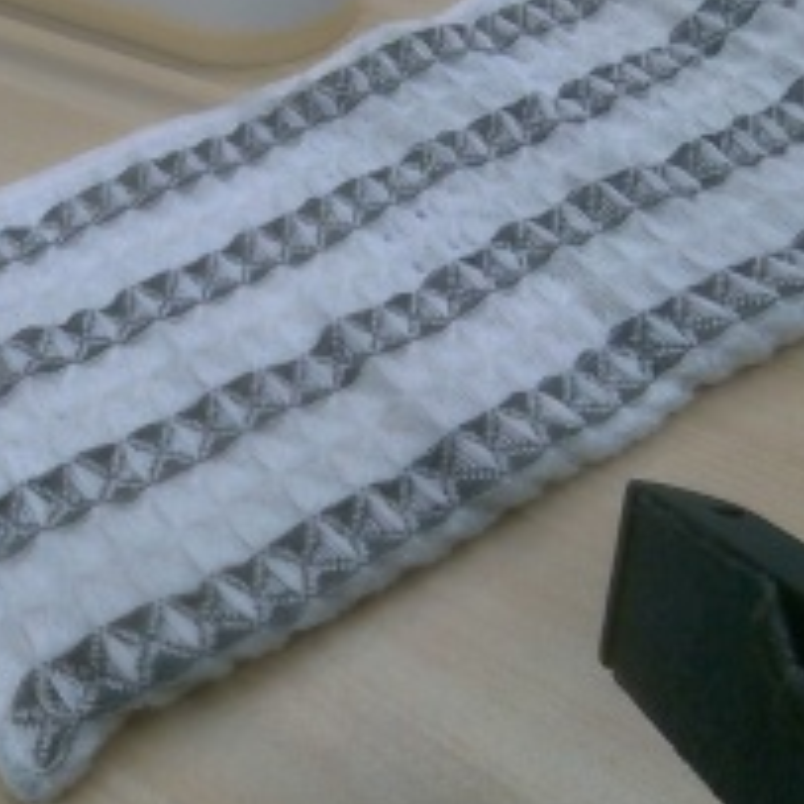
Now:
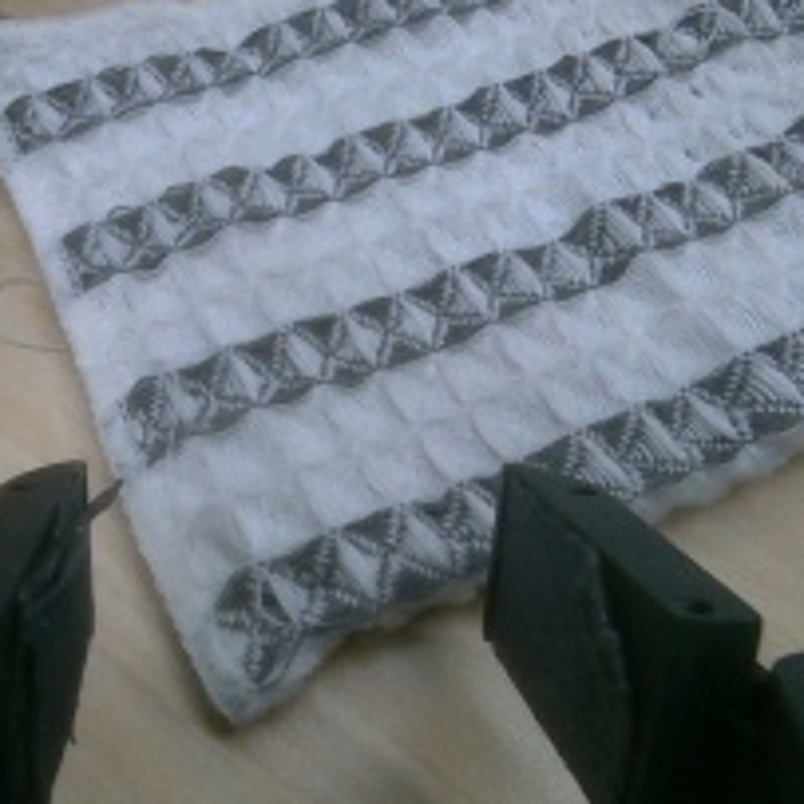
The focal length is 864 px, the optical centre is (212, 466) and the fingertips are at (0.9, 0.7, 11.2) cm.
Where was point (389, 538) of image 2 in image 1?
[149, 629]
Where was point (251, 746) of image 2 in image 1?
out of view
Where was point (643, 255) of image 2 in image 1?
[372, 358]
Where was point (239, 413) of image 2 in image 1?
[30, 538]
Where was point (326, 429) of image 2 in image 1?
[103, 542]
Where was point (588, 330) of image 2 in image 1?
[328, 428]
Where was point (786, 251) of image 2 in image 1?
[493, 340]
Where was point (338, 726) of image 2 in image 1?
[122, 797]
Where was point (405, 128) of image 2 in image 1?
[178, 275]
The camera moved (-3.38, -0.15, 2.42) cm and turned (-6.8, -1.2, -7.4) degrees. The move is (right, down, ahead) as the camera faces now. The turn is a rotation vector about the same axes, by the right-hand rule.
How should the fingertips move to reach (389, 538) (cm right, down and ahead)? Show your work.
Same point in image 1: (149, 629)
Lens distortion: small
With the camera's turn undone = (149, 629) rotated by (6.8, 1.2, 7.4) degrees = (154, 517)
Parallax in x = 154 - 389 = -235 px
Pixels from centre = 154 - 212 = -58 px
Depth = (focal length · move right - pixels from centre · move ahead) / parallax = (864 · (-3.38) - (-58) · 2.42) / (-235) = (-2920.32 - (-140.36)) / (-235) = -2779.96 / (-235) = 11.8 cm
Right of the camera = (x - centre x) · depth / focal length = (389 - 212) · 11.8 / 864 = 2.4 cm
Down from the camera = (y - centre y) · depth / focal length = (538 - 466) · 11.8 / 864 = 1.0 cm
From the fingertips = (right, down, depth) - fingertips = (2.4, 1.0, 11.8) - (0.9, 0.7, 11.2) = (1.5, 0.3, 0.6) cm
Between the fingers? yes
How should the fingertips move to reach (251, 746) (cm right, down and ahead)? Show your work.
Same point in image 1: out of view, so can't triangulate
Depth by eye ≈ 11.4 cm
Right of the camera = (x - centre x) · depth / focal length = (251 - 212) · 11.4 / 864 = 0.5 cm
Down from the camera = (y - centre y) · depth / focal length = (746 - 466) · 11.4 / 864 = 3.7 cm
From the fingertips = (right, down, depth) - fingertips = (0.5, 3.7, 11.4) - (0.9, 0.7, 11.2) = (-0.4, 3.0, 0.2) cm
Between the fingers? no
